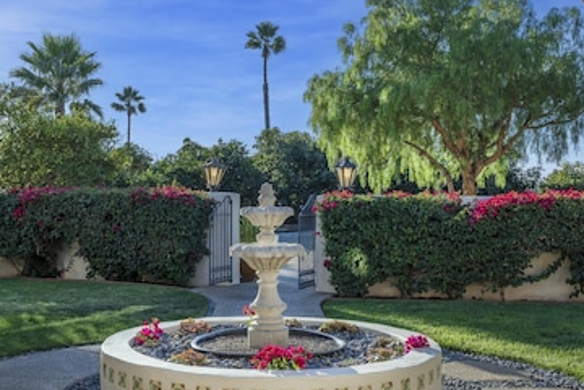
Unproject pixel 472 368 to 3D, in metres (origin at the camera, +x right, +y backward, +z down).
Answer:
(2.00, -8.08, 1.91)

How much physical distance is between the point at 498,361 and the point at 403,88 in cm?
1398

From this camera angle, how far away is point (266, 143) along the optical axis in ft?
142

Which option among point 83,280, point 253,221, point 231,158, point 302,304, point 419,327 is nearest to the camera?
point 253,221

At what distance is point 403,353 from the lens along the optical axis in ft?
22.7

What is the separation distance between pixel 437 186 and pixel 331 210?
36.6 ft

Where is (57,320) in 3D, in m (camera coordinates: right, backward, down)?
(-3.54, -10.85, 1.90)

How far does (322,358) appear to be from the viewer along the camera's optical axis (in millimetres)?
7006

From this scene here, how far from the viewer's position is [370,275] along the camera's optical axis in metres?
14.0

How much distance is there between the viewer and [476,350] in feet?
29.4

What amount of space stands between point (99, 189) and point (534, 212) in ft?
31.6

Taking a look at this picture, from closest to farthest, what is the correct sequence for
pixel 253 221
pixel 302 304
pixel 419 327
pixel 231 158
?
pixel 253 221
pixel 419 327
pixel 302 304
pixel 231 158

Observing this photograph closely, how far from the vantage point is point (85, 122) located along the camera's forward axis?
23.9 meters

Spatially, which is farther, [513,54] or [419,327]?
[513,54]

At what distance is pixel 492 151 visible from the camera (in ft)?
76.3

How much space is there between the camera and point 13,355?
28.4 feet

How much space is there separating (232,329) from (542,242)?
24.3ft

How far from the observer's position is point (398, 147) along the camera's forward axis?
75.5 ft

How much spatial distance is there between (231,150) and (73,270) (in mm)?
21534

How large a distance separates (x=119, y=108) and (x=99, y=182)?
44310 millimetres

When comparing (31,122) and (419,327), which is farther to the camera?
(31,122)

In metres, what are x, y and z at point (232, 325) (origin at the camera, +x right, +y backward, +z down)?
(-0.69, -8.45, 1.53)

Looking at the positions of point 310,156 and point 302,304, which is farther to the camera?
point 310,156
